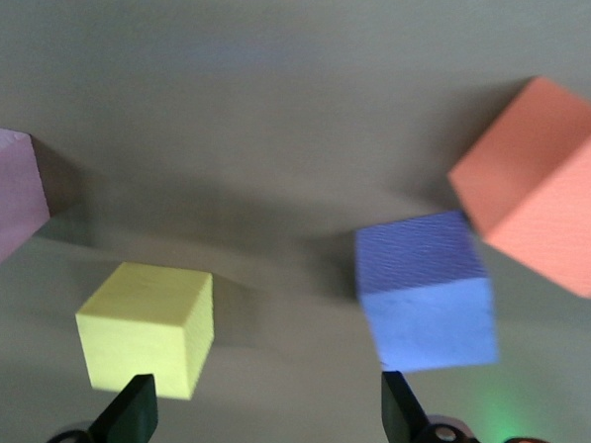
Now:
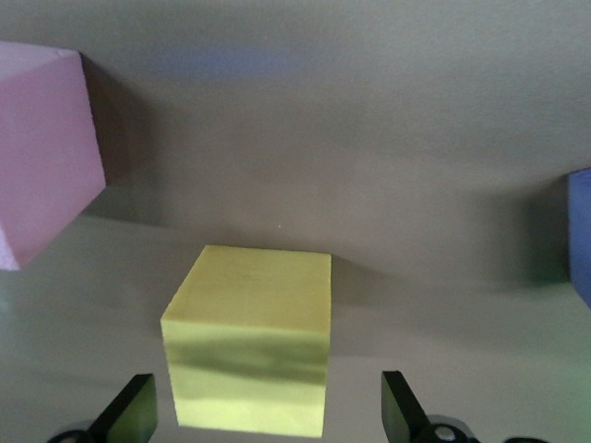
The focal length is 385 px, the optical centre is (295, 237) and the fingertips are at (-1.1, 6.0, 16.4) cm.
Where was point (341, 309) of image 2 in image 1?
[223, 312]
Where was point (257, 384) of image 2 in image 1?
[144, 360]
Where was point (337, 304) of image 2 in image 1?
[219, 308]
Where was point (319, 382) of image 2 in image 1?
[183, 360]
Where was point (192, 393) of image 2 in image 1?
[100, 365]
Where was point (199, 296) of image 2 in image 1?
[107, 299]
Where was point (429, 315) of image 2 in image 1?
[282, 319]
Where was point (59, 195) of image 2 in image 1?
[12, 229]
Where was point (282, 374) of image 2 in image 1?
[159, 354]
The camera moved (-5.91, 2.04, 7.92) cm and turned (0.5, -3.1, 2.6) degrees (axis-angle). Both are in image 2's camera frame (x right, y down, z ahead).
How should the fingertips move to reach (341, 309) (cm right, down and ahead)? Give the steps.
Match in image 1: (223, 312)
Lens distortion: small
Without the rotation = (223, 312) rotated by (-0.5, 3.1, -2.6) degrees = (248, 318)
Shift in x = 248 − 341 = -93 px
Pixels from centre = 248 − 295 = -47 px
Depth = (focal length × move right − pixels from centre × move ahead) / shift = (385 × (-5.91) − (-47) × 7.92) / (-93) = (-2275.35 − (-372.24)) / (-93) = -1903.11 / (-93) = 20.5 cm
Right of the camera = (x − centre x) × depth / focal length = (341 − 295) × 20.5 / 385 = 2.4 cm
Down from the camera = (y − centre y) × depth / focal length = (309 − 237) × 20.5 / 385 = 3.8 cm
From the fingertips = (right, down, depth) − fingertips = (2.4, 3.8, 20.5) − (-1.1, 6.0, 16.4) = (3.5, -2.2, 4.1) cm
Would the fingertips close on that exact spot? no
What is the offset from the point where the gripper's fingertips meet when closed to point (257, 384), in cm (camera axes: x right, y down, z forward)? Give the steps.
Match in image 1: (144, 360)
Lens distortion: small
Without the rotation = (144, 360) rotated by (-0.5, 3.1, -2.6) degrees = (173, 367)
Shift in x = 173 − 257 = -84 px
Pixels from centre = 173 − 295 = -122 px
Depth = (focal length × move right − pixels from centre × move ahead) / shift = (385 × (-5.91) − (-122) × 7.92) / (-84) = (-2275.35 − (-966.24)) / (-84) = -1309.11 / (-84) = 15.6 cm
Right of the camera = (x − centre x) × depth / focal length = (257 − 295) × 15.6 / 385 = -1.5 cm
Down from the camera = (y − centre y) × depth / focal length = (384 − 237) × 15.6 / 385 = 6.0 cm
From the fingertips = (right, down, depth) − fingertips = (-1.5, 6.0, 15.6) − (-1.1, 6.0, 16.4) = (-0.4, 0.0, -0.8) cm
Would the fingertips close on that exact spot? yes
